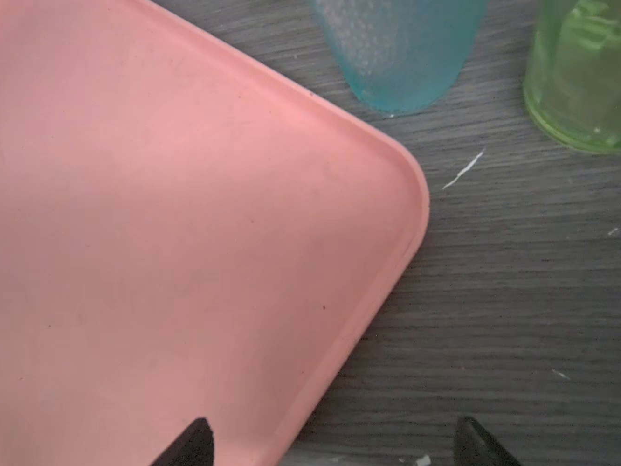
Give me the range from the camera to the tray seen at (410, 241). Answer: Roughly 131 millimetres
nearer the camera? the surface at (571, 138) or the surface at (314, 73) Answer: The surface at (571, 138)
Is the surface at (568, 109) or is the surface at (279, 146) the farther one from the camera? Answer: The surface at (279, 146)
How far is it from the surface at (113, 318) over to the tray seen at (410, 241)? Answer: Roughly 163 millimetres
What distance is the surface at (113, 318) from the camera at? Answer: Roughly 178 millimetres
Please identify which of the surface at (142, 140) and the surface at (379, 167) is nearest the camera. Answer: The surface at (379, 167)
